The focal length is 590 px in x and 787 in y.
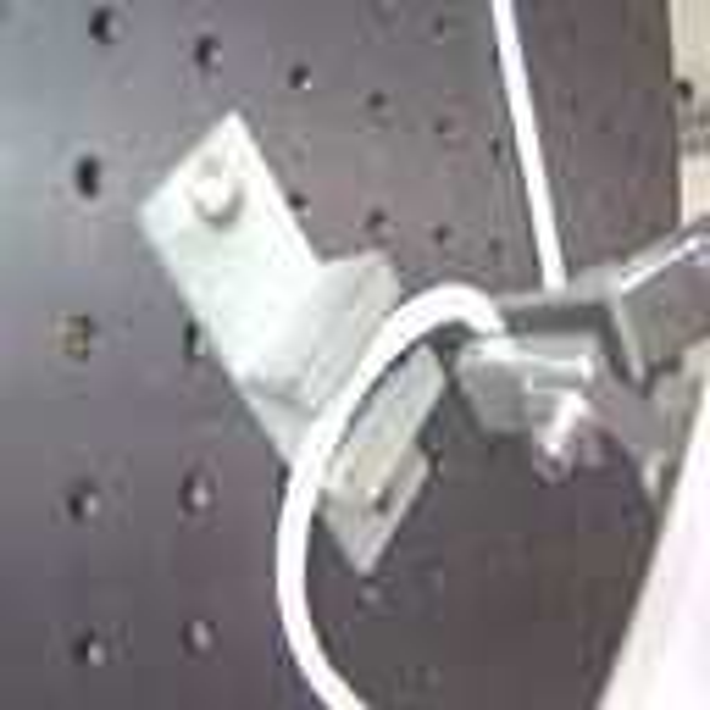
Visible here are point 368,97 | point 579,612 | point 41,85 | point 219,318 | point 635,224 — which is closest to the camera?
point 41,85

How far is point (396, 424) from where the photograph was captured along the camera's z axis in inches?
4.74

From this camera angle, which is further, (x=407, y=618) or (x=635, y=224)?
(x=635, y=224)

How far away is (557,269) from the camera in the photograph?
0.639ft

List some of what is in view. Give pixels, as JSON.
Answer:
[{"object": "cable", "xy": [529, 141]}]

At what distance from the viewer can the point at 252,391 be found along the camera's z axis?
4.98 inches

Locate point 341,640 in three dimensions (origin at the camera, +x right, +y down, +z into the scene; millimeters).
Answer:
(-5, 56, 147)

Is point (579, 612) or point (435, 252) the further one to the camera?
point (579, 612)

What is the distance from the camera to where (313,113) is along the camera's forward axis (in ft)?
0.458

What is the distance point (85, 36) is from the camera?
10.5cm

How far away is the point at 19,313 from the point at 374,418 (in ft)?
0.245

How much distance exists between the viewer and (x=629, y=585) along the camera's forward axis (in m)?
0.246

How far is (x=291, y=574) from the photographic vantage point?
0.414ft

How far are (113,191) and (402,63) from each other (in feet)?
0.283

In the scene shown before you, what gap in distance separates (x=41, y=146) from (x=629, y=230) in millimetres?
230

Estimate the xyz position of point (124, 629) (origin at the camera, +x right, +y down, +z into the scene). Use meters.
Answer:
(-0.050, 0.043, 0.112)

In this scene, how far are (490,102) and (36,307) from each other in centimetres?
14.3

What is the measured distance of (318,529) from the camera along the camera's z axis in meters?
0.142
